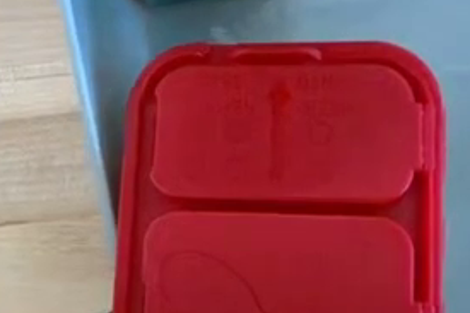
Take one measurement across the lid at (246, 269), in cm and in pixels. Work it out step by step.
Physical size ≈ 4.5 cm
Edges: (118, 269), (440, 269)
Apparent size = 440 - 118 = 322 px
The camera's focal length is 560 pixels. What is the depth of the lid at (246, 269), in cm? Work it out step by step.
Depth = focal length * physical size / apparent size = 560 * 4.5 / 322 = 7.8 cm
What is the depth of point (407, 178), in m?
0.075
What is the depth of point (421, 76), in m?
0.077
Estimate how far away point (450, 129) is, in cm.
16.6
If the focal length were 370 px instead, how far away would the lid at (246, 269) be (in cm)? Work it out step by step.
Depth = focal length * physical size / apparent size = 370 * 4.5 / 322 = 5.2 cm
